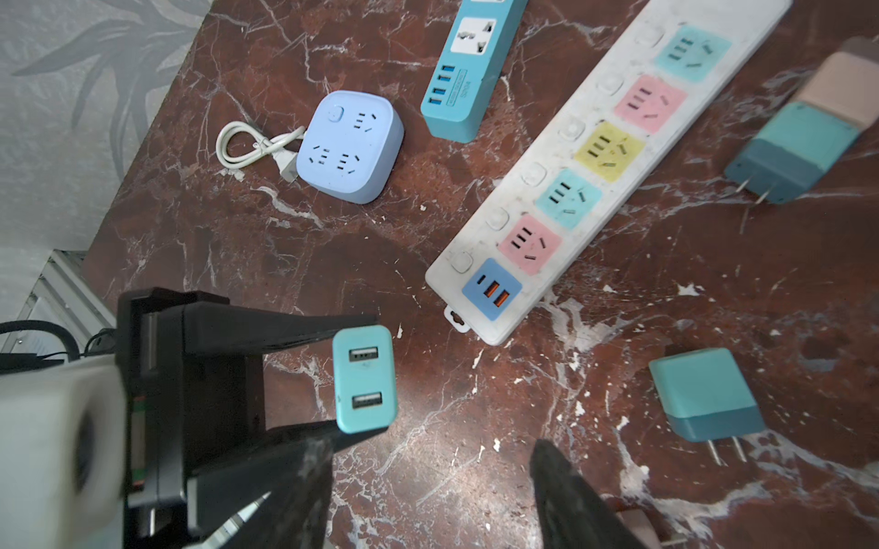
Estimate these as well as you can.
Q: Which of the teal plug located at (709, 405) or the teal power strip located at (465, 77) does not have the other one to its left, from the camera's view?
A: The teal power strip
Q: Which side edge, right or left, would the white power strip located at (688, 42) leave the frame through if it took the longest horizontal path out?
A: Left
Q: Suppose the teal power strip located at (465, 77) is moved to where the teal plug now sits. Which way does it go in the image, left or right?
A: Right
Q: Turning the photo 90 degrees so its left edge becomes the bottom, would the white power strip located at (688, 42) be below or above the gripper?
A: Above
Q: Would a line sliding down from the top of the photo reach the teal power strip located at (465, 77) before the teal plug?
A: Yes
